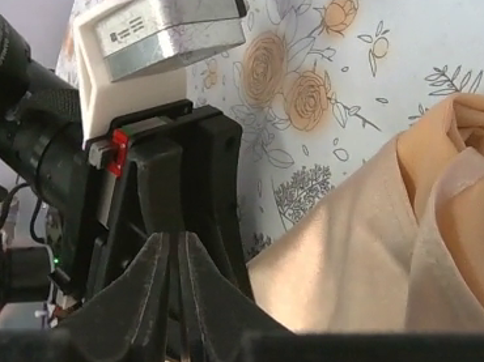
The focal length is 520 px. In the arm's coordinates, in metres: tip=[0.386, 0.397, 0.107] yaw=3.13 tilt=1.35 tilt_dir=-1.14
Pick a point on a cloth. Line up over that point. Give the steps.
Cloth: at (458, 233)
Where the gripper would land: (338, 249)
Offset right in the image ≈ 0.051 m
Offset up in the image ≈ 0.001 m
Image right, in the arm's axes = (cos(yaw), sin(yaw)) = (cos(3.13), sin(3.13)) = (-1.000, 0.012)
Image up, in the arm's axes = (-sin(yaw), cos(yaw)) = (-0.012, -1.000)
Move = offset right * image right + offset up * image up = 0.051 * (-1.000, 0.012) + 0.001 * (-0.012, -1.000) = (-0.051, 0.000) m
Target = tip + move = (0.386, 0.397) + (-0.051, 0.000) = (0.335, 0.397) m
Distance to move = sqrt((-0.051)^2 + 0.000^2) = 0.051 m
Lined up already (within 0.02 m)? 0.051 >= 0.02, so no
